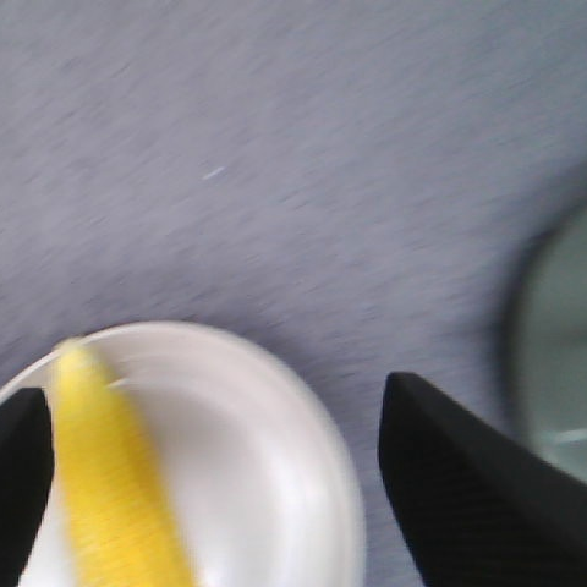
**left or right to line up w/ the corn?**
left

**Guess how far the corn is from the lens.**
10.7 inches

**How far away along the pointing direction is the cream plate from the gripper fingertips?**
5.8 inches

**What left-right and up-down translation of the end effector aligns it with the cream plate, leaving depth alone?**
1.0 inches to the right, 5.3 inches down

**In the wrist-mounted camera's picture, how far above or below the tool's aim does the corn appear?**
5.6 inches down

